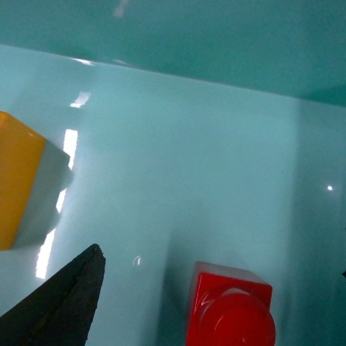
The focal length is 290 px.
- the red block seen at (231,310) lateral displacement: right 3 millimeters
